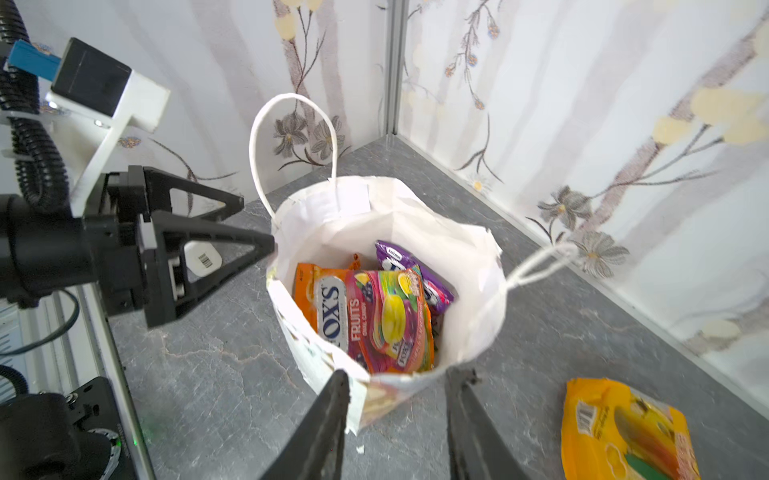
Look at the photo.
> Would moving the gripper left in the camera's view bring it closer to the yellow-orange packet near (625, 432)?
no
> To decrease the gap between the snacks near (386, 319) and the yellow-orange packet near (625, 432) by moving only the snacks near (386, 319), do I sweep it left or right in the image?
right
